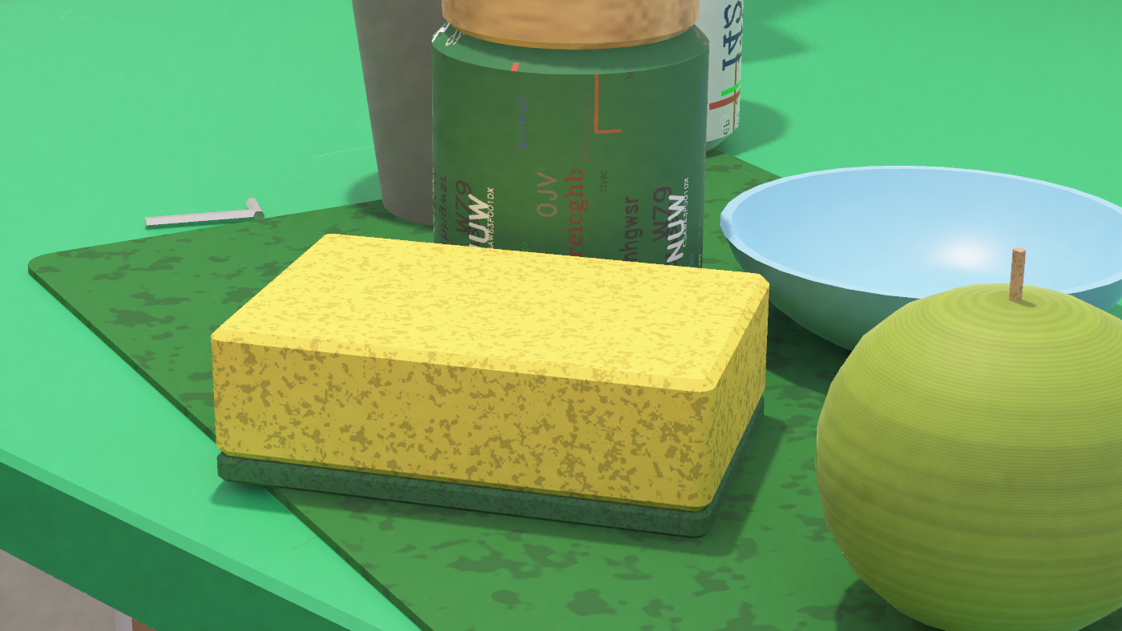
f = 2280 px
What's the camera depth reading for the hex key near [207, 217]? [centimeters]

69.7 cm

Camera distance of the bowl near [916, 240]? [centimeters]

64.5 cm

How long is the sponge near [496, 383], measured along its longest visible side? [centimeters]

13.3 cm

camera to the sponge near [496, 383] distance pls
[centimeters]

48.9 cm

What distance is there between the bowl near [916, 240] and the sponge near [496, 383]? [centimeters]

19.7 cm

